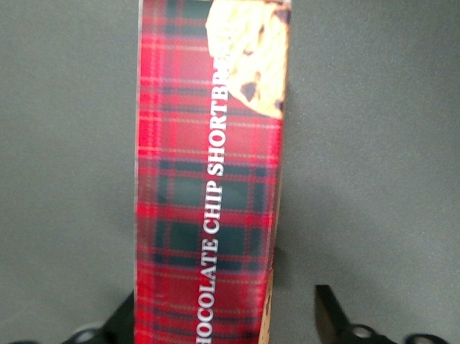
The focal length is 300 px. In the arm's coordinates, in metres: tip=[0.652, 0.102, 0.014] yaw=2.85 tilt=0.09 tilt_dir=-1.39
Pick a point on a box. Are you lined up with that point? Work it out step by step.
Box: at (208, 180)
Spot straight below the gripper: (232, 280)
Gap right in the image ~ 0.003 m
Gap up in the image ~ 0.063 m
Image right, in the arm's axes = (cos(yaw), sin(yaw)) = (cos(2.85), sin(2.85)) = (-0.958, 0.287)
Image up, in the arm's axes = (-sin(yaw), cos(yaw)) = (-0.287, -0.958)
Move = gap right * image right + gap up * image up = 0.003 * (-0.958, 0.287) + 0.063 * (-0.287, -0.958) = (-0.021, -0.059) m
Target = tip + move = (0.652, 0.102) + (-0.021, -0.059) = (0.631, 0.043) m
Length of the move = sqrt((-0.021)**2 + (-0.059)**2) = 0.063 m
Lined up (within 0.02 m)? 0.063 >= 0.02, so no
